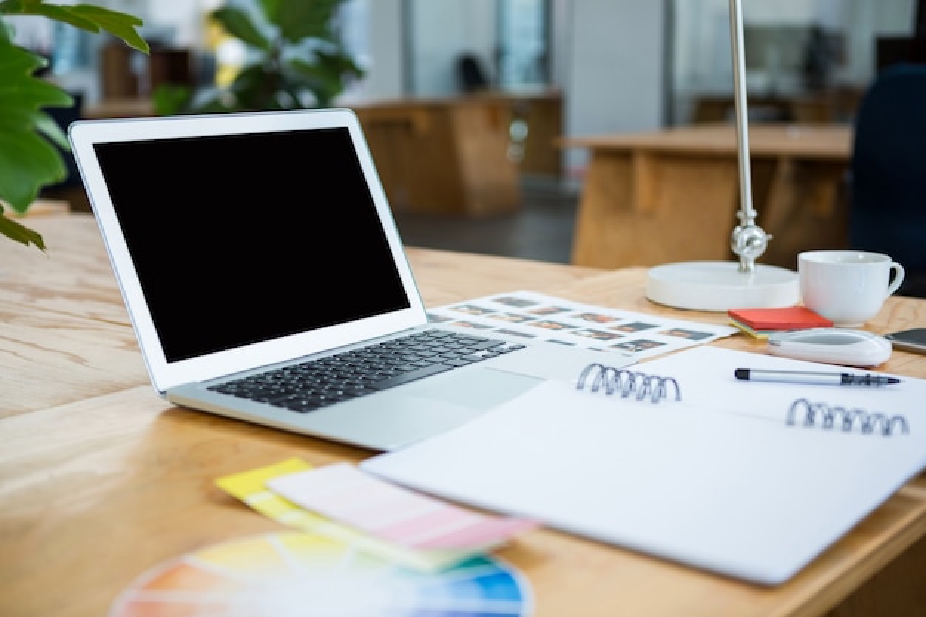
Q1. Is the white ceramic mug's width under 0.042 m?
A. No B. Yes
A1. A

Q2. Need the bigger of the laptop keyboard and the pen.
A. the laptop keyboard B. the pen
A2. A

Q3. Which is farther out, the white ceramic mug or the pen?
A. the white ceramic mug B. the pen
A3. A

